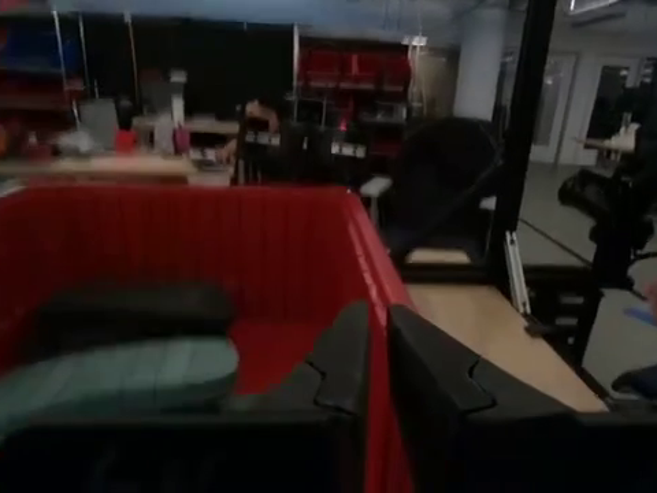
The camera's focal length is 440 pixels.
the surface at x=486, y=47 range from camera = 186 in.
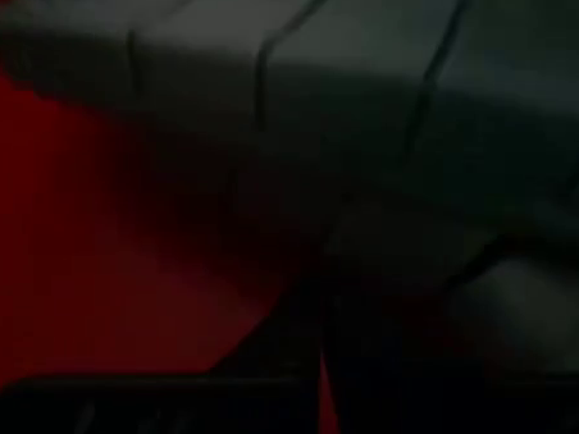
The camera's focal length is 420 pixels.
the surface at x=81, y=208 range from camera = 6 in.
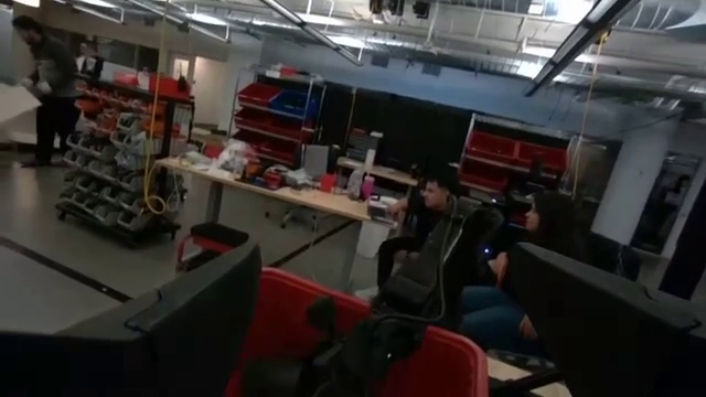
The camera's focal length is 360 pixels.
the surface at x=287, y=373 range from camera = 24 in.
